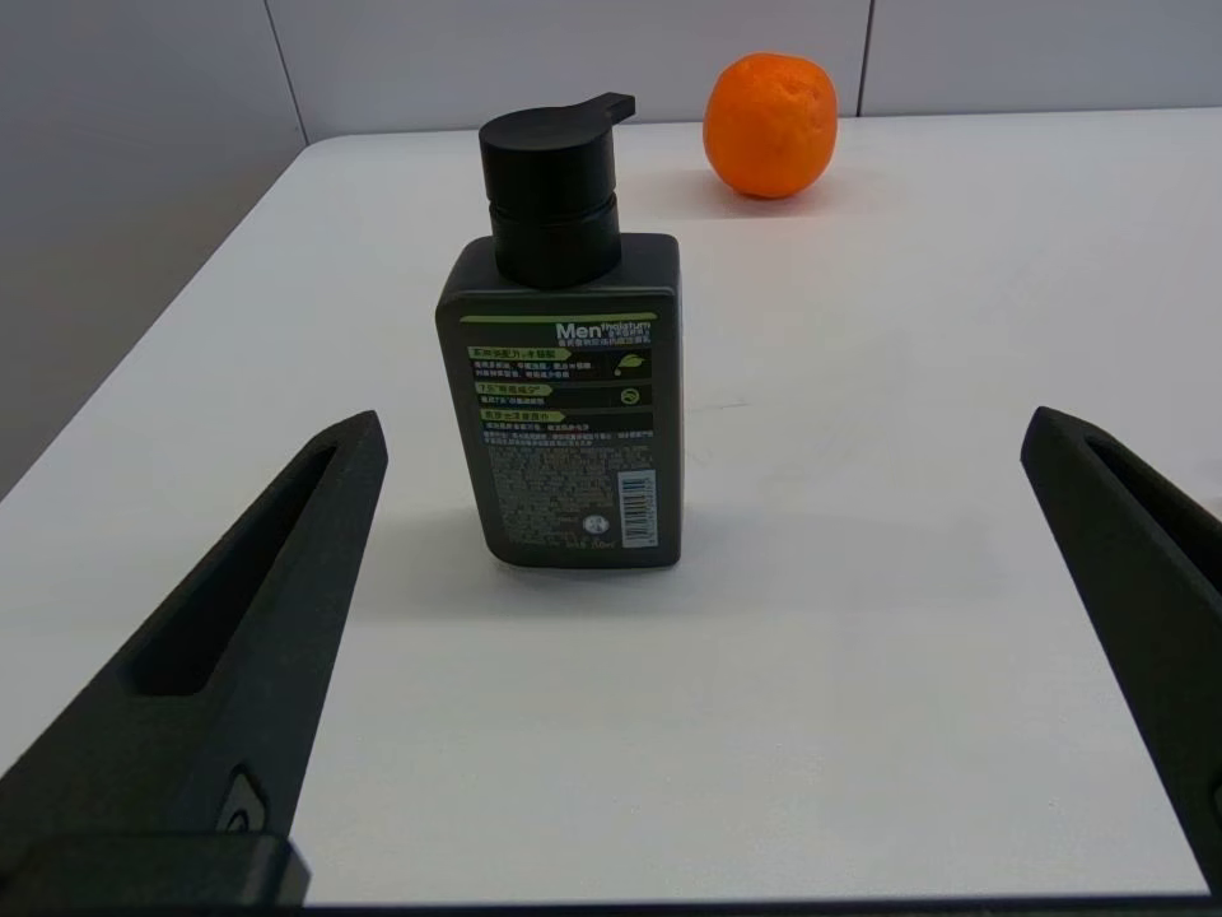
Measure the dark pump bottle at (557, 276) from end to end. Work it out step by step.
Actual span ≈ 13.7 cm
Endpoints: (554, 107), (563, 565)
Span in the image = √((563 - 554)² + (565 - 107)²) = 458 px
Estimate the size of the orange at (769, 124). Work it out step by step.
Actual span ≈ 7.3 cm
Endpoints: (705, 115), (836, 135)
Span in the image = √((836 - 705)² + (135 - 115)²) = 133 px
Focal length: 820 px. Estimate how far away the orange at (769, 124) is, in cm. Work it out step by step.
Depth = focal length · actual span / span in the image = 820 · 7.3 / 133 = 45.0 cm
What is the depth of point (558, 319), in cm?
20.9
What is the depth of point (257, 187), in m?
0.608
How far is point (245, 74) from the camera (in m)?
0.555
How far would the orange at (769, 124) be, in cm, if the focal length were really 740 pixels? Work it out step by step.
Depth = focal length · actual span / span in the image = 740 · 7.3 / 133 = 40.6 cm
